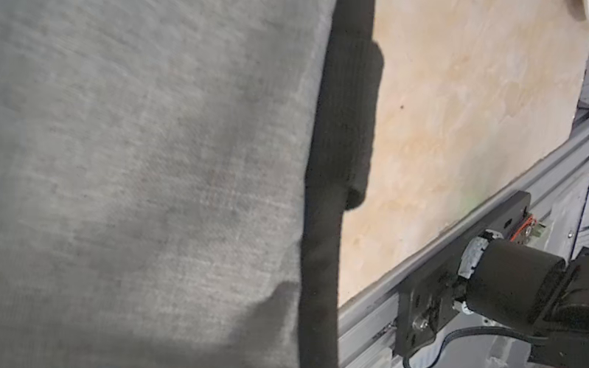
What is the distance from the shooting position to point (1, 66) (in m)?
0.069

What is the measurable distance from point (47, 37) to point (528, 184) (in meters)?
0.522

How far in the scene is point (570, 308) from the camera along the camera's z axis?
0.369 meters

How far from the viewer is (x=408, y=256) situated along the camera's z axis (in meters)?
0.385

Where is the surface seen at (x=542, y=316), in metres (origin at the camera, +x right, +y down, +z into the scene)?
(0.172, 0.091, 0.387)

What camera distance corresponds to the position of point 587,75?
64.0 centimetres

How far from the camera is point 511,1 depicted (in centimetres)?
39.7

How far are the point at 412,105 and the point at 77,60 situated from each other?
276mm

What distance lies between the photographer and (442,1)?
1.064 feet

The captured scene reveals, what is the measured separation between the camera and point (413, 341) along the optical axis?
40.2cm

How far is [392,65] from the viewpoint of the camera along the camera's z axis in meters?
0.301

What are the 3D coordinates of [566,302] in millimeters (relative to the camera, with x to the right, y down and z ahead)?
(181, 78, 374)

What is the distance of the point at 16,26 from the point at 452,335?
45.9 cm

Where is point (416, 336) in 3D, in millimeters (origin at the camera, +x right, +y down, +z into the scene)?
(92, 114, 404)

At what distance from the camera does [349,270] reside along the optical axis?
328mm
